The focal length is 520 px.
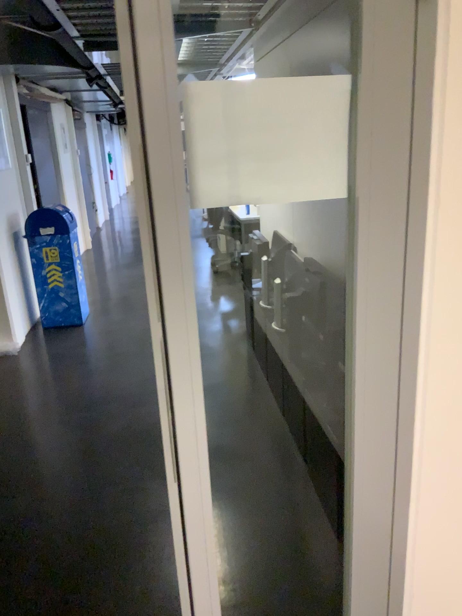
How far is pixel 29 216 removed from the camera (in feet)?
14.9

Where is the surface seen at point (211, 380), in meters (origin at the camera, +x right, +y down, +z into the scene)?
(-0.12, 0.54, 3.51)

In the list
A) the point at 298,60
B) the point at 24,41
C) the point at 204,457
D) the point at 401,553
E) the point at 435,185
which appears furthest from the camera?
the point at 24,41

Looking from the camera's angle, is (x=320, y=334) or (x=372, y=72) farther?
(x=320, y=334)

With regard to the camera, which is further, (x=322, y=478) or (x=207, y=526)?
(x=322, y=478)

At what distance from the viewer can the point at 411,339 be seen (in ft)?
3.38

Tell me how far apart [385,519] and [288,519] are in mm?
1124

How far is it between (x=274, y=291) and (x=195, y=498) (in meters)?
2.51

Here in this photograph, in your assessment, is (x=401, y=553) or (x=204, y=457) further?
(x=401, y=553)

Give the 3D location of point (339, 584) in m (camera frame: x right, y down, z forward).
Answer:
(0.40, 1.04, 1.89)

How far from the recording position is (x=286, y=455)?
265 cm

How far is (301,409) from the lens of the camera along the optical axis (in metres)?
2.80

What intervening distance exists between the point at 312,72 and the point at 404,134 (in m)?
1.94

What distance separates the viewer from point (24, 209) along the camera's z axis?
465 centimetres

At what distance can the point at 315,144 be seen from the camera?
0.95m

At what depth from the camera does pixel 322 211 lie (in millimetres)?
2662

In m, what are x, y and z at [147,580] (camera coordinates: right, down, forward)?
(-0.31, 1.04, 1.93)

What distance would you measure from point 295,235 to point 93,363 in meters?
1.81

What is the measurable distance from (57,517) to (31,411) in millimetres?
1084

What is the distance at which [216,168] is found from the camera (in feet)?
3.05

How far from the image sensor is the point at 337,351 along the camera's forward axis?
2311 mm

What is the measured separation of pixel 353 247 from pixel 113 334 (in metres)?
3.69

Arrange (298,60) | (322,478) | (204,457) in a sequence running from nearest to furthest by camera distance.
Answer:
(204,457) < (322,478) < (298,60)
